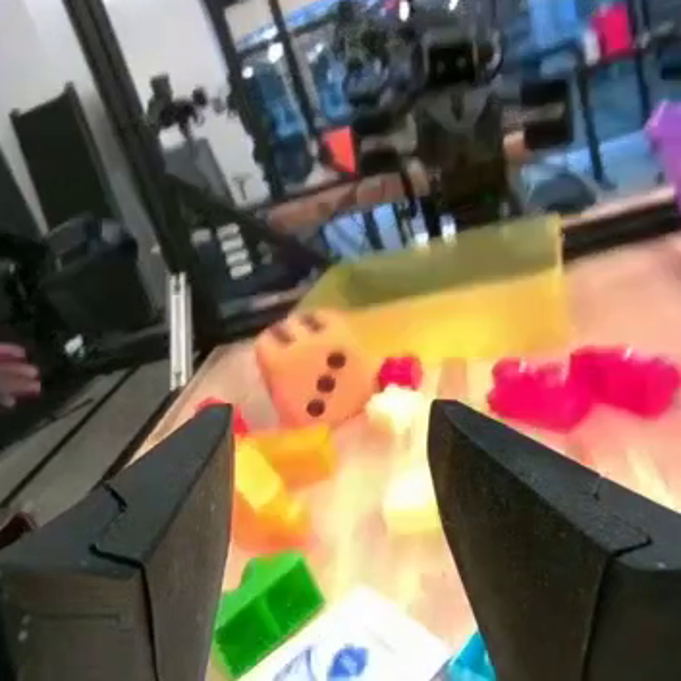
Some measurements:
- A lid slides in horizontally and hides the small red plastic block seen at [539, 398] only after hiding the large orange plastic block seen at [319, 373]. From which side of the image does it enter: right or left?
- left
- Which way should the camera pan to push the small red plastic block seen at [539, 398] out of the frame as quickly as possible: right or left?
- left
